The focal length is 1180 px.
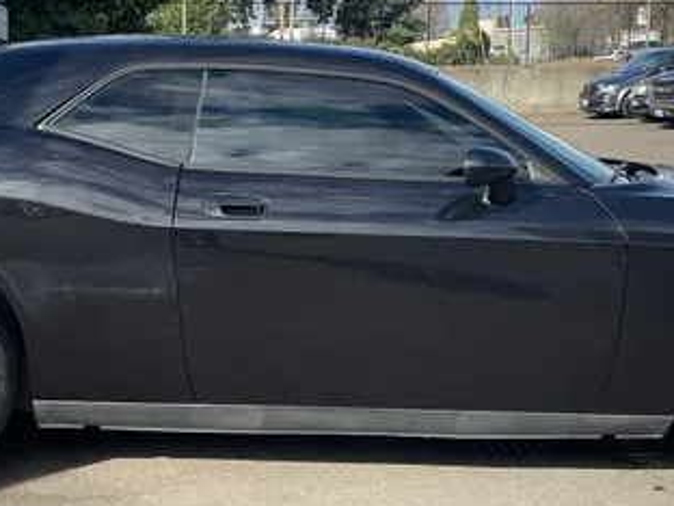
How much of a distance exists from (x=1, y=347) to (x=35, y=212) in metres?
0.48

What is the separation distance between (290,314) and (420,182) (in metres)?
0.65

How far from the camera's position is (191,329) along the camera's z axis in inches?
157

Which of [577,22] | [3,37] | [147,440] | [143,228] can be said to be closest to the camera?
[143,228]

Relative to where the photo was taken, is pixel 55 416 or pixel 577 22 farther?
pixel 577 22

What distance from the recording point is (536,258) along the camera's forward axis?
4031mm

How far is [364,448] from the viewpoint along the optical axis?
461cm

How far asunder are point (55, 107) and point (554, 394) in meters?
2.03

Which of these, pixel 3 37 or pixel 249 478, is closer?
pixel 249 478

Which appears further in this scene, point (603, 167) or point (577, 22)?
point (577, 22)

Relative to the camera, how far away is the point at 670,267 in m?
4.08

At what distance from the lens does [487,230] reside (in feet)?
13.2

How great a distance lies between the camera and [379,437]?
4.73 meters

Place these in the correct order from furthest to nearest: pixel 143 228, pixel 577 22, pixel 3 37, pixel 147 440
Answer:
pixel 577 22 > pixel 3 37 > pixel 147 440 > pixel 143 228

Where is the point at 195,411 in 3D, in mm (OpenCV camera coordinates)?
(-495, 553, 4094)

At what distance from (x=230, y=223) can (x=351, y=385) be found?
0.70 meters

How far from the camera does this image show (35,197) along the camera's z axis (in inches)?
157

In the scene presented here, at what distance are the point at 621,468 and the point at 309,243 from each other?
5.03ft

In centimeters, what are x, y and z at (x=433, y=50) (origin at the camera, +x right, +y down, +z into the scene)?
(385, -815, 4749)

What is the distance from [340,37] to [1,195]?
158ft

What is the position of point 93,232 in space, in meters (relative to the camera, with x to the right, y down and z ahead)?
(-0.83, -0.07, 3.97)

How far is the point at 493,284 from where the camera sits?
13.2ft

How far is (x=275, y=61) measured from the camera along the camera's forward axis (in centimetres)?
429
